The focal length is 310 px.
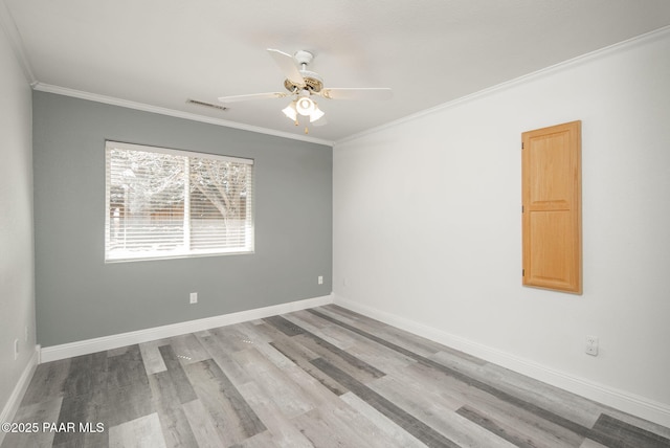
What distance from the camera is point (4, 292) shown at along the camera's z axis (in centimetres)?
201

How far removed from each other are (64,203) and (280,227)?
2.38 metres

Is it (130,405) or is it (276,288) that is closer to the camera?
(130,405)

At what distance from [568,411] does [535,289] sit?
92 centimetres

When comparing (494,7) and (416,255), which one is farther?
(416,255)

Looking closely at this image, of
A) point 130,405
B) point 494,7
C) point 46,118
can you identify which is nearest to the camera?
point 494,7

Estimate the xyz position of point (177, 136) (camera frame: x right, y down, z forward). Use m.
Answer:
(-1.86, -1.03, 3.66)

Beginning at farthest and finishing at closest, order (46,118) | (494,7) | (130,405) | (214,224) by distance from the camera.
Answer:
(214,224), (46,118), (130,405), (494,7)

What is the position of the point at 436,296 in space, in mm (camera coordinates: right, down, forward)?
(1153, 831, 3547)

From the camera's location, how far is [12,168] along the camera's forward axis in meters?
2.23

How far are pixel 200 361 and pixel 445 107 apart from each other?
3.63 meters

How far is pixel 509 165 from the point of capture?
2.89 meters

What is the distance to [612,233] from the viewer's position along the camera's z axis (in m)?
2.30

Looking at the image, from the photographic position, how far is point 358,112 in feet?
11.9

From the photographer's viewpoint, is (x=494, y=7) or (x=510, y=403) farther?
(x=510, y=403)

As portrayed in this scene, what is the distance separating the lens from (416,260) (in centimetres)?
378

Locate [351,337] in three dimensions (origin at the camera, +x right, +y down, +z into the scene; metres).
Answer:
(0.19, 1.32, 3.62)

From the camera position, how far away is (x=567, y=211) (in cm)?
249

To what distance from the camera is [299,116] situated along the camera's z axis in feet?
12.7

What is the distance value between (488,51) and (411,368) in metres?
2.72

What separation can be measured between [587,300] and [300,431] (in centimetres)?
235

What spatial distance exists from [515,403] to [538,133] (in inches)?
86.1

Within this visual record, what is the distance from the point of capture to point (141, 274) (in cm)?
344
